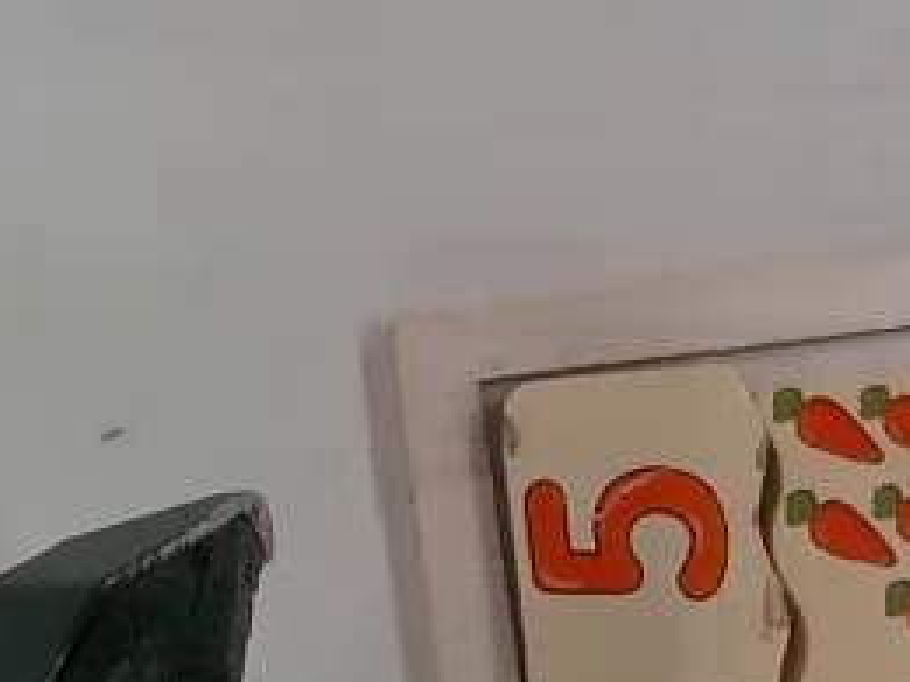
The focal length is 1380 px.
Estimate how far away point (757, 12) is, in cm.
16.2
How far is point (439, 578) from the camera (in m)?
0.14
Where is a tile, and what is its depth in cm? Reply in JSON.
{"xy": [656, 610], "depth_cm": 14.6}
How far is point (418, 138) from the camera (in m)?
0.15
